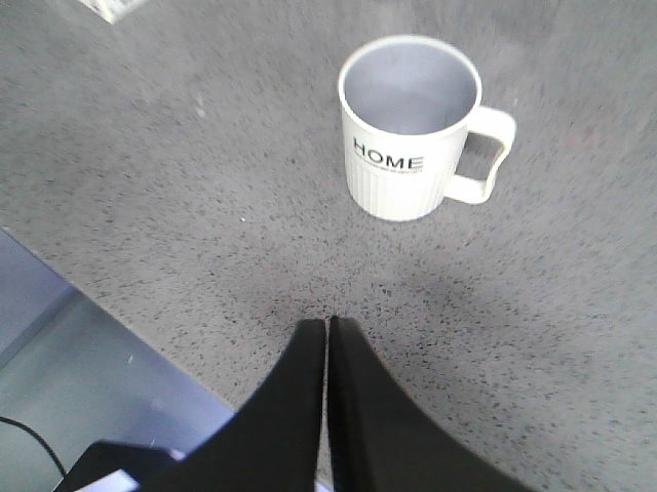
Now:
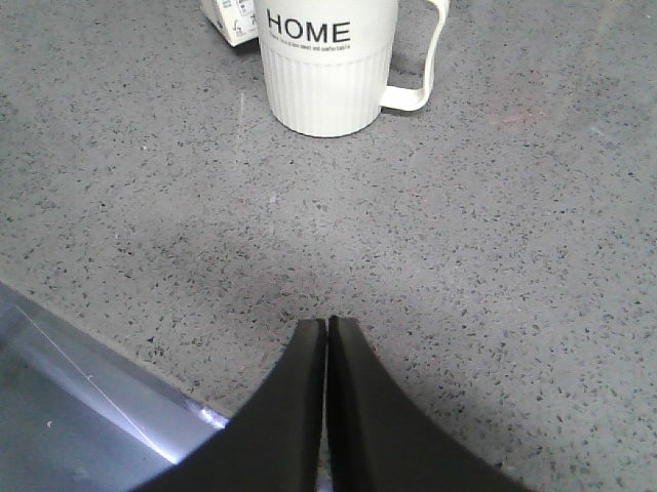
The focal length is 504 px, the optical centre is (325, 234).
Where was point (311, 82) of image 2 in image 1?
[386, 188]
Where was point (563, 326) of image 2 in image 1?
[576, 429]
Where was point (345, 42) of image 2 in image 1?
[418, 168]
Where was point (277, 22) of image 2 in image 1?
[362, 148]
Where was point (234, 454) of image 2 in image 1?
on the gripper
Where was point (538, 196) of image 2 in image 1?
[576, 299]
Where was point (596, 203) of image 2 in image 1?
[628, 311]
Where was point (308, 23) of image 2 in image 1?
[388, 156]
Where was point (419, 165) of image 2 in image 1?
[474, 256]
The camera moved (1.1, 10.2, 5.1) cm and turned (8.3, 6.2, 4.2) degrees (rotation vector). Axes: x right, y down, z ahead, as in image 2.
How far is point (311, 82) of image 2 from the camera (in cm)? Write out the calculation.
Match in image 1: (386, 188)
Lens distortion: small
With the camera's turn undone = (386, 188) rotated by (-8.3, -6.2, -4.2) degrees = (330, 259)
Parallax in y = 259 - 82 = 177 px
Pixels from centre = 259 - 234 = 25 px
Depth = (focal length * move down - pixels from centre * move ahead) / parallax = (504 * 10.2 - 25 * 5.1) / 177 = (5140.8 - 127.5) / 177 = 5013.3 / 177 = 28.3 cm
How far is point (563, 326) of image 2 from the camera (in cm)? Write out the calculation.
Match in image 1: (576, 429)
Lens distortion: small
With the camera's turn undone = (576, 429) rotated by (-8.3, -6.2, -4.2) degrees = (541, 488)
Parallax in y = 488 - 326 = 162 px
Pixels from centre = 488 - 234 = 254 px
Depth = (focal length * move down - pixels from centre * move ahead) / parallax = (504 * 10.2 - 254 * 5.1) / 162 = (5140.8 - 1295.4) / 162 = 3845.4 / 162 = 23.7 cm
